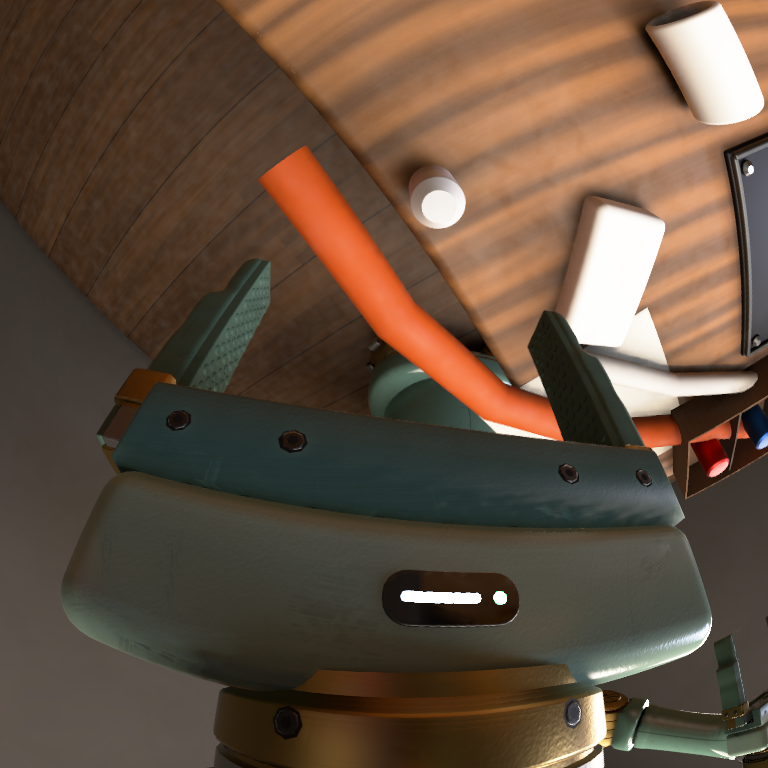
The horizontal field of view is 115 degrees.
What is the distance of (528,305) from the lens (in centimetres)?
32.7

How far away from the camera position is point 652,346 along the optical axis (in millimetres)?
343

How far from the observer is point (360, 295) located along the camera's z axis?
0.957 feet

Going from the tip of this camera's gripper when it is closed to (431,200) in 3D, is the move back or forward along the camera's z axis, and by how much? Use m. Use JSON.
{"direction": "forward", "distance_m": 0.067}

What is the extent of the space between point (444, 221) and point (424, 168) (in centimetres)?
5.8

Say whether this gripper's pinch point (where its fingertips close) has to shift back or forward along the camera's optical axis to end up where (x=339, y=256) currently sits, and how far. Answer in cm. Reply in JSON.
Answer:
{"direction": "forward", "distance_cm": 12.0}

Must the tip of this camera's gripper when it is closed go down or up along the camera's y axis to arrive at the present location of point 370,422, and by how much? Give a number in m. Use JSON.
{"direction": "down", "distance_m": 0.039}

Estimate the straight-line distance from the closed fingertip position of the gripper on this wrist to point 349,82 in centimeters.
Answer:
19.4

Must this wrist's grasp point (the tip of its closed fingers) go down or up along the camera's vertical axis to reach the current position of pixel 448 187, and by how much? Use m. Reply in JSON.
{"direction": "up", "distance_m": 0.089}

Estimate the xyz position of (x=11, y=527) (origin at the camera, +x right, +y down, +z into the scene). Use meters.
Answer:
(-1.020, 0.393, 0.636)

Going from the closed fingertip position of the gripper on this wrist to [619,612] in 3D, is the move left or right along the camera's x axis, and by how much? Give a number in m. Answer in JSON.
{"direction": "right", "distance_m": 0.027}

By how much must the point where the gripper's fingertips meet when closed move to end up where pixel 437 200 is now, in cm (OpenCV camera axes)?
(2.3, -8.1, 6.7)

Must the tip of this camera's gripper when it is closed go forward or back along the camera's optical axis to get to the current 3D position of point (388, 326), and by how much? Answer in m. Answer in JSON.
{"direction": "forward", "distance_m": 0.159}

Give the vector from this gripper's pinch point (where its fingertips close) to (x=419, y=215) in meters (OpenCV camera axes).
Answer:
(0.013, -0.075, 0.078)

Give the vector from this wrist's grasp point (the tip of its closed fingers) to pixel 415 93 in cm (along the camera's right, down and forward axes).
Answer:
(1.3, -17.3, 6.6)

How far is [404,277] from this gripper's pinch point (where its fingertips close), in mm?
974

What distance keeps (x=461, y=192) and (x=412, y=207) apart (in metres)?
0.033

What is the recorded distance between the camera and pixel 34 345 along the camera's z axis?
887mm

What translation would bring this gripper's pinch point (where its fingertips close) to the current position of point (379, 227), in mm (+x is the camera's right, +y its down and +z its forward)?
(-22, -394, 834)
